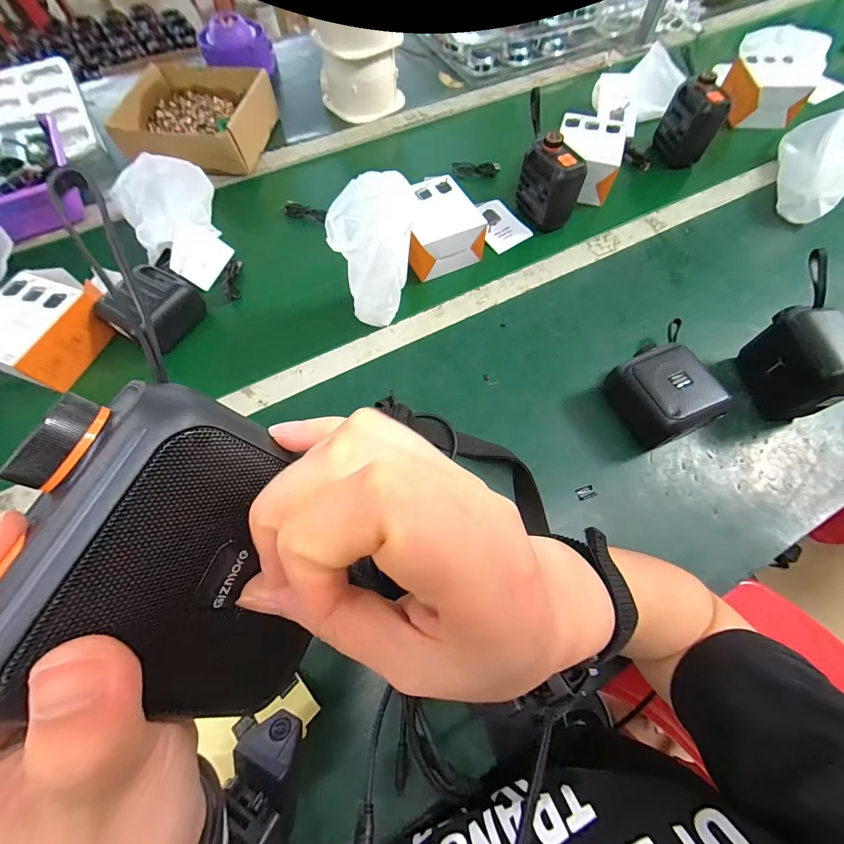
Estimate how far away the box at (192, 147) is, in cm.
61.2
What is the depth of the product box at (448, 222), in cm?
50.6
